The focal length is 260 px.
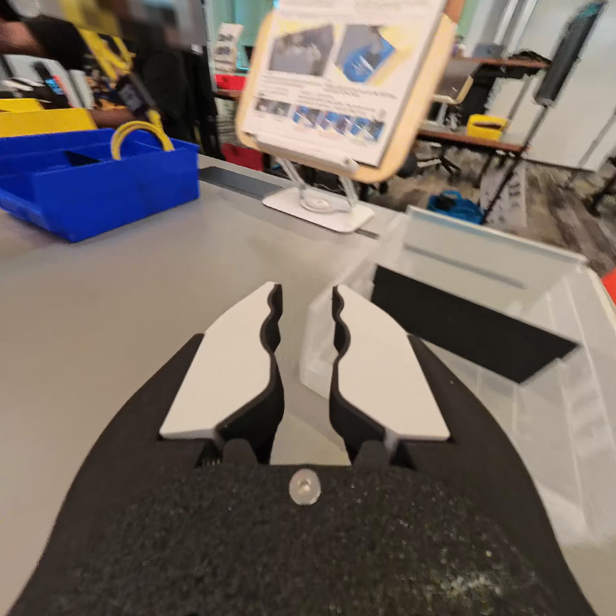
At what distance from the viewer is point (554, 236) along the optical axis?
2.426 meters

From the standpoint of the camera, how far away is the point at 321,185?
109.54 inches

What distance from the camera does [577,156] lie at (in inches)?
179.26

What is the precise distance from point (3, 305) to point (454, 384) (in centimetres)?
45.0

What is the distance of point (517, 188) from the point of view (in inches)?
71.60

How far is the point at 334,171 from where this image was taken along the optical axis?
0.444 m

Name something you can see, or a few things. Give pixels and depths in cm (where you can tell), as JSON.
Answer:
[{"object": "blue bin", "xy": [100, 190], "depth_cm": 39.8}, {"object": "wooden stand", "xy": [418, 109], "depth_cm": 38.2}, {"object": "yellow cord", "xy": [138, 125]}, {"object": "grey table", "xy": [133, 300], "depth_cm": 32.4}, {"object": "clear plastic container", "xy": [500, 266]}, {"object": "black panel", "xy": [466, 330], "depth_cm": 28.0}]

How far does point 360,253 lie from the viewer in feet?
1.534

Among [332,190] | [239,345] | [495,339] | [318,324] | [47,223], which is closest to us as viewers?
[239,345]

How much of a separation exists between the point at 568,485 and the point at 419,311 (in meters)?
0.176

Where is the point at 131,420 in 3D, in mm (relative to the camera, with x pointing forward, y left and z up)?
(64, 44, -28)

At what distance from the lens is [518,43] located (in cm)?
429.3

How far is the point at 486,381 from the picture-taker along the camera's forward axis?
0.285 metres

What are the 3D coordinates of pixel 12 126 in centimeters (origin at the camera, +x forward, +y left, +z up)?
(69.9, 79.9, 49.2)

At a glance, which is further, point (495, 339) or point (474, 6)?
point (474, 6)

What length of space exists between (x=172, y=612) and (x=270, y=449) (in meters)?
0.191

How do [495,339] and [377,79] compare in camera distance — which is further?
[377,79]

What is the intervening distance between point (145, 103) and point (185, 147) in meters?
0.097
